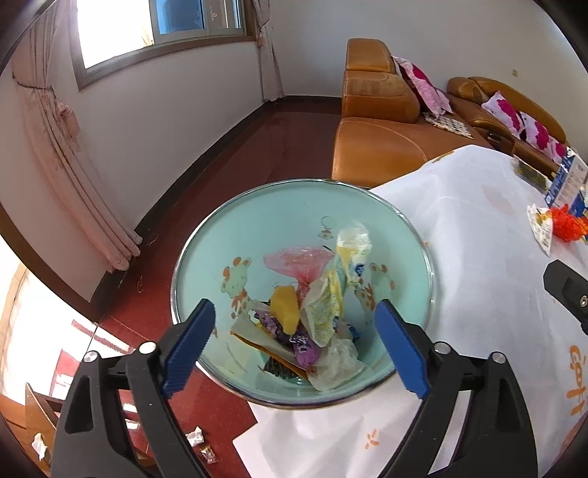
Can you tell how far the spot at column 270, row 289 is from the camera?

I'd estimate 34.5 centimetres.

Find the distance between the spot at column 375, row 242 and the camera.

24.2 centimetres.

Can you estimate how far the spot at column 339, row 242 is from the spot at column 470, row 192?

Looks like 18.5 centimetres.

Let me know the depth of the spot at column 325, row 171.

Around 135.9 centimetres.

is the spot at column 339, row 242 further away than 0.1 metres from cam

Yep.

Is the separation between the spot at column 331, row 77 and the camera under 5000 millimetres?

Yep.

